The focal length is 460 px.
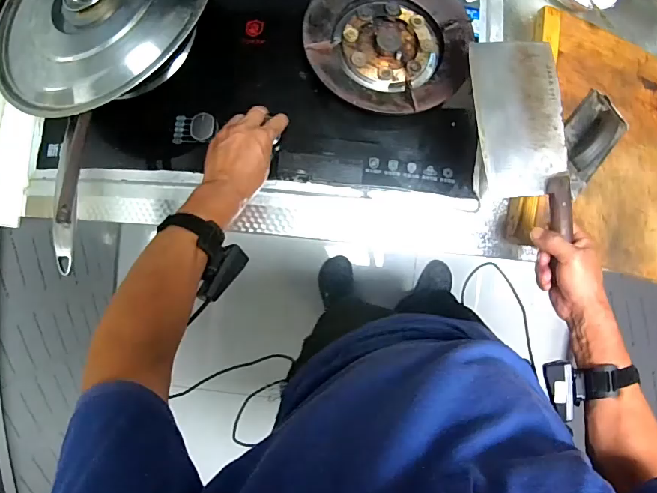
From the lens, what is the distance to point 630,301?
3.594 feet

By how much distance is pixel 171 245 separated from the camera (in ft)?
1.387

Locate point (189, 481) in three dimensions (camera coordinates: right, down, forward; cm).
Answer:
(-9.7, 15.5, 27.0)

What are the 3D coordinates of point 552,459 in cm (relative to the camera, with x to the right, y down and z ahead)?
(14.6, 13.9, 25.3)

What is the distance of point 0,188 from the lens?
64.0 centimetres

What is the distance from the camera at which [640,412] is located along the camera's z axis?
0.378 m

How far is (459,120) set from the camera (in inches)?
25.65

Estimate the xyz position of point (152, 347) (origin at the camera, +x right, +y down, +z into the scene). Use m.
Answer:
(-0.147, 0.082, 0.358)

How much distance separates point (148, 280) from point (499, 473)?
0.317 meters

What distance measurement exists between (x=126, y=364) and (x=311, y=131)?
0.426 meters

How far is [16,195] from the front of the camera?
0.641 metres

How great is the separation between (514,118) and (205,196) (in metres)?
0.366

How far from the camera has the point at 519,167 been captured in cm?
49.8

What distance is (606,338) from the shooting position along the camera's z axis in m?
0.432

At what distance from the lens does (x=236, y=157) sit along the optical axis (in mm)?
525
